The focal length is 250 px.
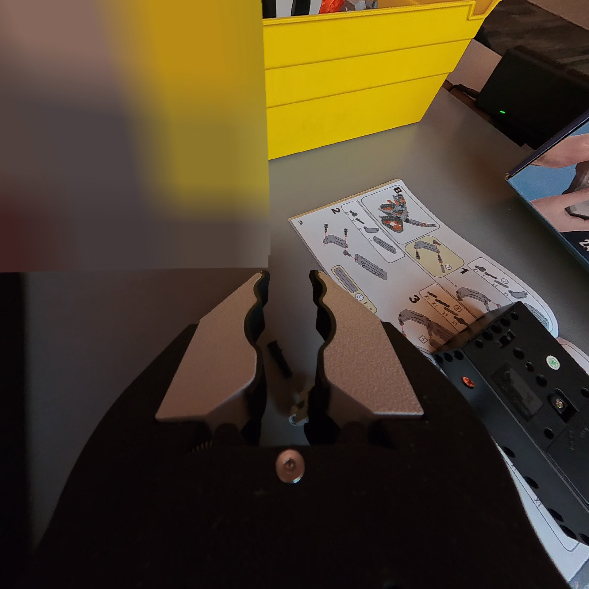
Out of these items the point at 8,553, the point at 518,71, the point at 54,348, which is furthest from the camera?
the point at 518,71

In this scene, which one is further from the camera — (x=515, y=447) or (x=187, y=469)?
(x=515, y=447)

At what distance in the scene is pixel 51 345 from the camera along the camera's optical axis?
15.1cm

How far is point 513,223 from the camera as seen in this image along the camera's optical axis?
23.2cm

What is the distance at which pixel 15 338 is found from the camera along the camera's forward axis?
14.6cm

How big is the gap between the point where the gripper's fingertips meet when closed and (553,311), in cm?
20.6

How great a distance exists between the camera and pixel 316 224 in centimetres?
21.2

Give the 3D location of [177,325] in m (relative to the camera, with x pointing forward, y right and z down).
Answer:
(0.163, -0.077, 0.020)

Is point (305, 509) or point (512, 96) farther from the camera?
point (512, 96)

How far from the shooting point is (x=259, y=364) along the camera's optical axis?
0.077 m

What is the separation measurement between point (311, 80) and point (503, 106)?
0.277 meters

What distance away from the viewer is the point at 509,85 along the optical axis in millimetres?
291

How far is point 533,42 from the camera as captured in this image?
95.96 inches

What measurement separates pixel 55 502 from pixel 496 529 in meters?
0.178

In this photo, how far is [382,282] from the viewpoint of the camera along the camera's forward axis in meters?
0.188

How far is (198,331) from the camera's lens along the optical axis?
90 millimetres

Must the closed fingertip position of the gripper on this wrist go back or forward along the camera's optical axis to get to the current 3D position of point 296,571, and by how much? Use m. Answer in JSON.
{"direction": "back", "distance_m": 0.115}

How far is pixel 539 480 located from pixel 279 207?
239 millimetres

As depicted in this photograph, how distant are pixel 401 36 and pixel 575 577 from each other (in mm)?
352

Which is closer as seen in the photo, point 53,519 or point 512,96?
point 53,519

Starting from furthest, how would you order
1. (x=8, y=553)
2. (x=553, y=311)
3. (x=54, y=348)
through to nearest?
(x=553, y=311) > (x=54, y=348) > (x=8, y=553)

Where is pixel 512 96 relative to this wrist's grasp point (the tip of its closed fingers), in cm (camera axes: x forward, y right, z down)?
(14.1, 26.1, -22.2)

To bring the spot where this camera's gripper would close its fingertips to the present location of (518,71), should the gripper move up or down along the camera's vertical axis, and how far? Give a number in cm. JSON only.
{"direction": "up", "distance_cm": 23.9}

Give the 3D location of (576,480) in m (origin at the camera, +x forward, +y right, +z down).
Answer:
(0.113, 0.129, 0.086)

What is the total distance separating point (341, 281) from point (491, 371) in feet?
0.335

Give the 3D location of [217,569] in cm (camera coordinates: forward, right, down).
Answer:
(3.8, -1.2, 4.3)
